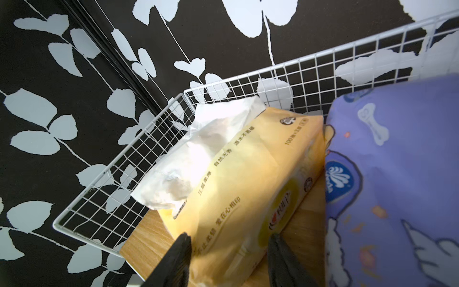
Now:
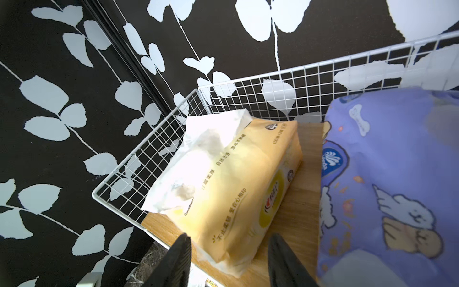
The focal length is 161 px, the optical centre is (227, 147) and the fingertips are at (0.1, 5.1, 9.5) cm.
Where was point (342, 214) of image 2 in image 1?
[359, 270]
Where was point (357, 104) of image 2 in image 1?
[368, 103]
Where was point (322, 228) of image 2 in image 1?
[330, 285]
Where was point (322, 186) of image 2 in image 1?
[327, 217]
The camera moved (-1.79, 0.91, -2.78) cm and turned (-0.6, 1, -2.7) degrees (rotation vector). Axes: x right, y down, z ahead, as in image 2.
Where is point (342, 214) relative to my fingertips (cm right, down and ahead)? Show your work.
Match in image 1: (359, 270)
Lens distortion: small
With the camera's turn undone = (359, 270) rotated by (0.6, -1, 2.7) degrees = (348, 272)
Disparity in y = 272 - 214 = 58 px
Pixels from centre = 272 - 147 = 125 px
Depth = (focal length × move down - pixels from centre × move ahead) / disparity = (161 × 0.91 - 125 × (-2.78)) / 58 = (146.51 - (-347.5)) / 58 = 494.01 / 58 = 8.5 cm
Right of the camera ≈ 6.1 cm
Down from the camera ≈ 3.3 cm
Offset = (right, down, depth) - fingertips = (6.1, 3.3, 8.5) - (0.1, 5.1, 9.5) = (6.0, -1.8, -1.0) cm
Between the fingers? no
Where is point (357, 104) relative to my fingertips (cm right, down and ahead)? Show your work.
Match in image 1: (368, 103)
Lens distortion: small
With the camera's turn undone = (368, 103) rotated by (0.6, -1, 2.7) degrees = (365, 108)
Disparity in x = 365 - 357 = 8 px, too small to triangulate
Depth ≈ 11.9 cm
Right of the camera ≈ 9.7 cm
Down from the camera ≈ -3.0 cm
Offset = (right, down, depth) - fingertips = (9.7, -3.0, 11.9) - (0.1, 5.1, 9.5) = (9.6, -8.1, 2.4) cm
Between the fingers? no
